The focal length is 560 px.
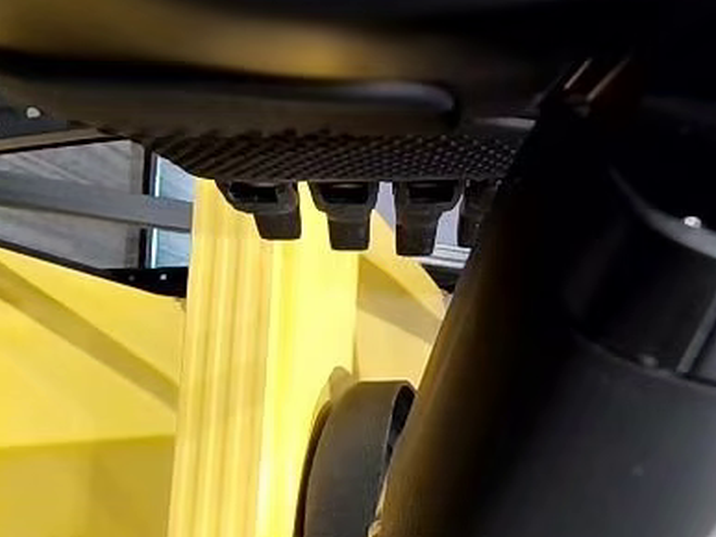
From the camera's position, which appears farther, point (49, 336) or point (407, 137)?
point (49, 336)

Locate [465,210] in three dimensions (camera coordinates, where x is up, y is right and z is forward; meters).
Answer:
(0.015, 0.030, 0.150)

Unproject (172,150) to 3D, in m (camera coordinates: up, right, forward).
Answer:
(0.018, -0.028, 0.088)

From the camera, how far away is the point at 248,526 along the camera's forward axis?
0.243 m

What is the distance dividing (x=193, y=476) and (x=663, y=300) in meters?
0.249

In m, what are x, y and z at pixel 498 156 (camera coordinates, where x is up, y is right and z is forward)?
(0.016, 0.020, 0.078)

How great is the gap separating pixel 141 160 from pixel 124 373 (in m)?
0.408

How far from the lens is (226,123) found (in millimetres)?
65

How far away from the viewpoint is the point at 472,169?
8.5 cm

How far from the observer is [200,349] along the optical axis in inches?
10.47

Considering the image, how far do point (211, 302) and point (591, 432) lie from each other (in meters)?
0.233

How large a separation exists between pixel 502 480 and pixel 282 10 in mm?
54

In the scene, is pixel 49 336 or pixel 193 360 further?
pixel 49 336

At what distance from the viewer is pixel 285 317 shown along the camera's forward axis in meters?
0.267

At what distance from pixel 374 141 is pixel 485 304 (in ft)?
0.094

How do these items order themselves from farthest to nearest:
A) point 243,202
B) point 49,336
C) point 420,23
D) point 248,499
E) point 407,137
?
point 49,336 → point 248,499 → point 243,202 → point 407,137 → point 420,23

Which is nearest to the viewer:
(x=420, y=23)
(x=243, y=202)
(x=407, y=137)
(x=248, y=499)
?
(x=420, y=23)

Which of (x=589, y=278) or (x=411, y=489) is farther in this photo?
(x=411, y=489)

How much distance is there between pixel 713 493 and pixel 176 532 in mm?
252

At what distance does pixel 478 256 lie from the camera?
65 mm

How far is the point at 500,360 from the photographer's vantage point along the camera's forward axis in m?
0.060

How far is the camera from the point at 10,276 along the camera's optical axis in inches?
21.41

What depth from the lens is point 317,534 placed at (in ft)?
0.856
